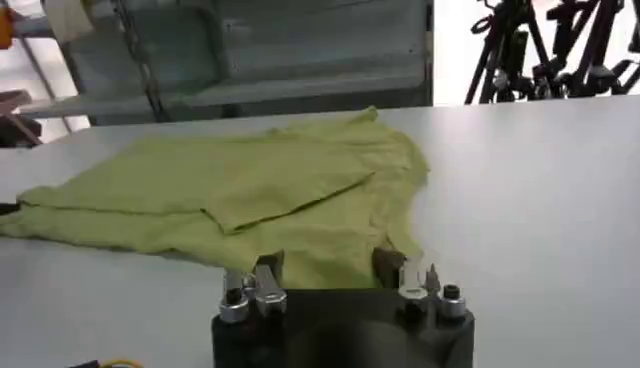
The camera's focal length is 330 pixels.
### Report the depth difference of point [4, 193] with respect to point [260, 202].
14.7 centimetres

### i need the depth for point [151, 308]
24.2 centimetres

### Now find how far point [151, 308] is from point [206, 67].
143.2 centimetres

### Could you tell me how far apart point [73, 150] and point [210, 150] really are?
33.9 centimetres

